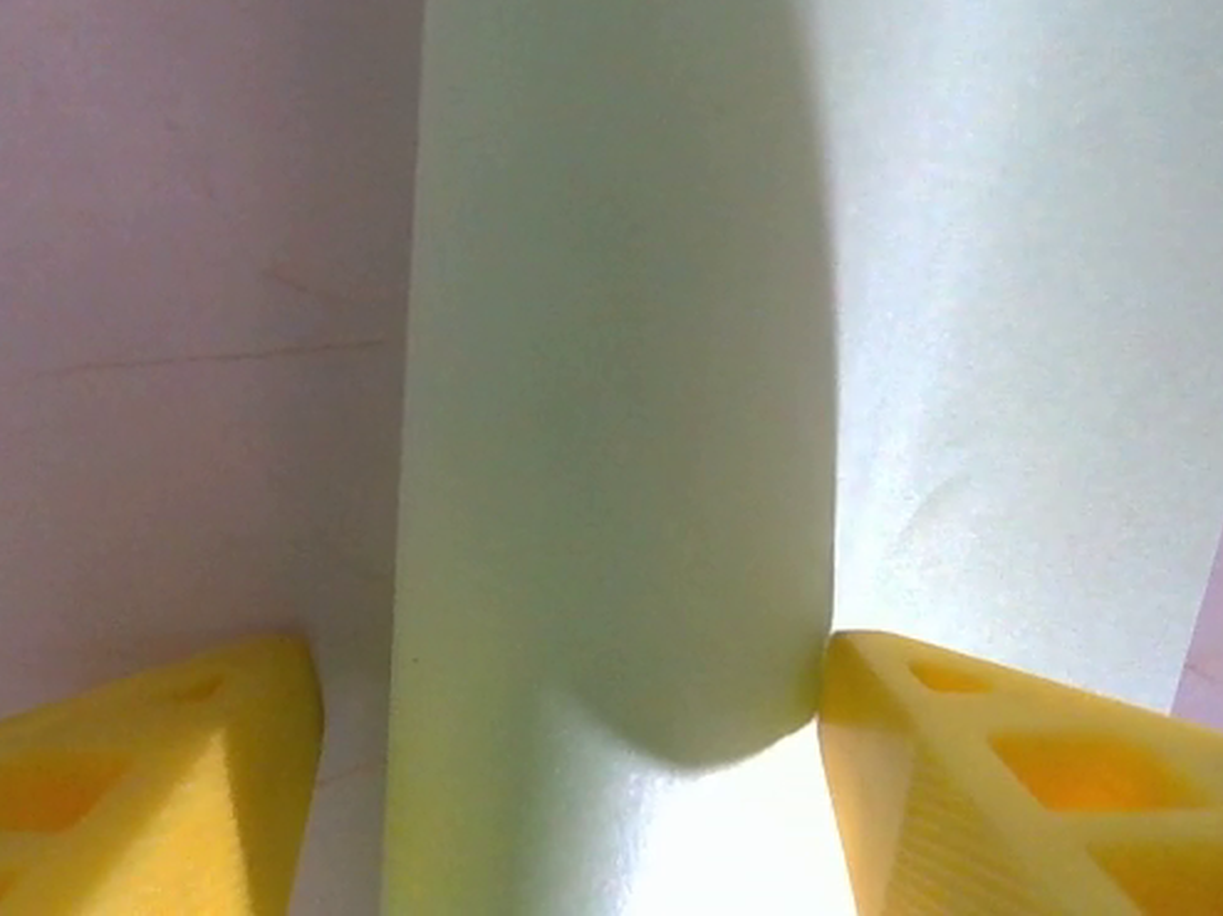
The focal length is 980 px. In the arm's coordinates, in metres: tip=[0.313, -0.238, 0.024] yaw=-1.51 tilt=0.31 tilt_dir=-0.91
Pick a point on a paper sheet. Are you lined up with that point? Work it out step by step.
Paper sheet: at (880, 92)
Spot straight below the gripper: (564, 682)
Offset right in the image: about 0.029 m
Offset up in the image: about 0.054 m
Image right, in the arm's axes = (cos(yaw), sin(yaw)) = (cos(-1.51), sin(-1.51)) = (0.061, -0.998)
Image up, in the arm's axes = (-sin(yaw), cos(yaw)) = (0.998, 0.061)
Move = offset right * image right + offset up * image up = 0.029 * (0.061, -0.998) + 0.054 * (0.998, 0.061) = (0.056, -0.026) m
New position = tip + move = (0.313, -0.238) + (0.056, -0.026) = (0.369, -0.264) m
Length of the move = sqrt(0.056^2 + (-0.026)^2) = 0.062 m
Lined up (within 0.02 m)? 0.062 >= 0.02, so no
